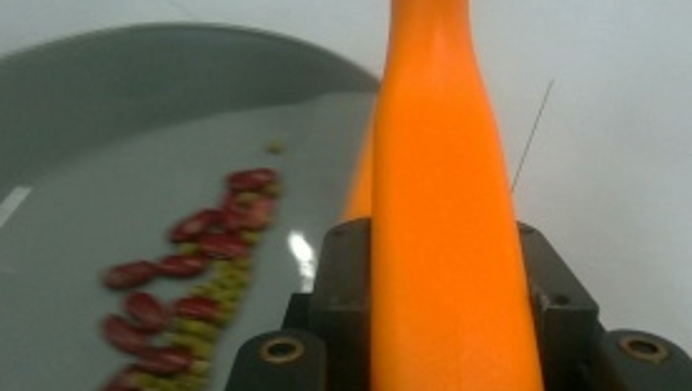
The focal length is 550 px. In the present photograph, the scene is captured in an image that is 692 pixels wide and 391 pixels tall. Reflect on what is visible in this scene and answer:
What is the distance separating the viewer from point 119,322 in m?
0.166

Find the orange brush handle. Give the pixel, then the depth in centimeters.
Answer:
(450, 309), 7.5 centimeters

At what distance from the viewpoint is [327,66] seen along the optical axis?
21.4 centimetres

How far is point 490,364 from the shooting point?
7.0cm

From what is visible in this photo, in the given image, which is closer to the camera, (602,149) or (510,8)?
(602,149)

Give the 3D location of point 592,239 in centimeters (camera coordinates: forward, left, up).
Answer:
(15.0, -7.0, -1.2)

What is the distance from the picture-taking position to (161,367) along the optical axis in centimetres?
15.5

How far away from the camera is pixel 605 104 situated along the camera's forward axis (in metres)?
0.178

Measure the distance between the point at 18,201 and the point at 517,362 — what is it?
0.647ft

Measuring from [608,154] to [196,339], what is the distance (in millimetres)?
136

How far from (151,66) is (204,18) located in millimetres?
58

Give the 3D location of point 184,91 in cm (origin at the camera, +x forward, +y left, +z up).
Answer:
(21.4, 6.1, 3.9)

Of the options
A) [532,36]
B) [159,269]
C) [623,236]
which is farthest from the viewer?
[532,36]

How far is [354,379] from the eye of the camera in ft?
0.253

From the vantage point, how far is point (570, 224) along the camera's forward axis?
0.506 ft

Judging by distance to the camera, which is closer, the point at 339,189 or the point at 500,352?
the point at 500,352

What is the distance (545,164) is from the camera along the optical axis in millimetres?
168
